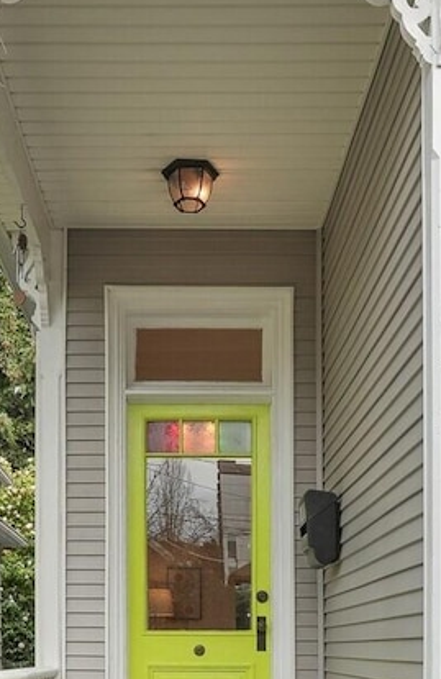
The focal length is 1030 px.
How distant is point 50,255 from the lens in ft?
16.7

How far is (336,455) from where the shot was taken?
4575 mm

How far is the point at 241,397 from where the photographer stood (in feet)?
16.9

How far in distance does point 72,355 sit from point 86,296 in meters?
0.30

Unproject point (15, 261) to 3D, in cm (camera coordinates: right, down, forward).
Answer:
(-98, -36, 507)

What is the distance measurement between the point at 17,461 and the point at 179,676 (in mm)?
12184

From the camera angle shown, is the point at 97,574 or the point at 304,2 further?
the point at 97,574

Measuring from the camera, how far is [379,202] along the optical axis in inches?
147

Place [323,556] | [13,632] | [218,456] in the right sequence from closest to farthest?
[323,556]
[218,456]
[13,632]

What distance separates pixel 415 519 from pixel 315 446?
2.02 metres

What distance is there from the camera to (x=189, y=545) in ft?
16.5

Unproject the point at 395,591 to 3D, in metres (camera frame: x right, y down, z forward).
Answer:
(0.56, 0.81, 3.24)

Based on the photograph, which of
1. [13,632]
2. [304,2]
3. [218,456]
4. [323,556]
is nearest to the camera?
[304,2]

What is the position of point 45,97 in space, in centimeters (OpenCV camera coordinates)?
(-66, -90, 406)

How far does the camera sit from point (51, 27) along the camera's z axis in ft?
11.9

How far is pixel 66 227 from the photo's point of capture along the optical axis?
5175 mm

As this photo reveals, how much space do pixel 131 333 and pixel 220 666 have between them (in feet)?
5.63

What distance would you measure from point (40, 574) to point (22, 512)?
35.8ft

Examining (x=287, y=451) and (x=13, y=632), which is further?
(x=13, y=632)

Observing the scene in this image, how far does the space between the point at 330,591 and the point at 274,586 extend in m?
0.37

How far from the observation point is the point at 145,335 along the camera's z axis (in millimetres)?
5288

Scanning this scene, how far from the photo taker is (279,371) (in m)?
5.11
